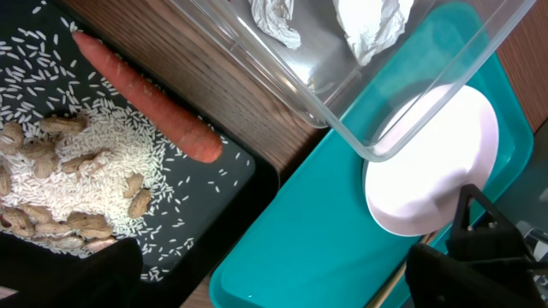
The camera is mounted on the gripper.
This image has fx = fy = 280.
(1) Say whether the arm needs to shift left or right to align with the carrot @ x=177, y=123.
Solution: Left.
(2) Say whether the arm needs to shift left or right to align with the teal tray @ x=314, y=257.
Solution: Right.
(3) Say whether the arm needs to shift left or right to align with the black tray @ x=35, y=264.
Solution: Left.
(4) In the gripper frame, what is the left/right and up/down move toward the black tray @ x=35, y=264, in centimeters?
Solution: It's 19.7 centimeters to the left and 10.9 centimeters down.
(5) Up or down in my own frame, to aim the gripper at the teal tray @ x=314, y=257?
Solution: In the end effector's frame, pointing straight at the teal tray @ x=314, y=257 requires the gripper to move down.
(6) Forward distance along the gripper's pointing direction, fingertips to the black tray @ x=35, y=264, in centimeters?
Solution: It's 9.3 centimeters.
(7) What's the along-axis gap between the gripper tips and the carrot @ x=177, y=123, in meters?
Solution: Close to 0.129 meters.
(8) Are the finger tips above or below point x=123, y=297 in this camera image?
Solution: In the camera image, the finger tips are above point x=123, y=297.
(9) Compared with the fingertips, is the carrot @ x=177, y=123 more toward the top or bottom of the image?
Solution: The carrot @ x=177, y=123 is nearer the top of the image than the fingertips.
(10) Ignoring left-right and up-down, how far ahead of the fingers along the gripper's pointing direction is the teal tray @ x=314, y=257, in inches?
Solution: 7.1 inches.
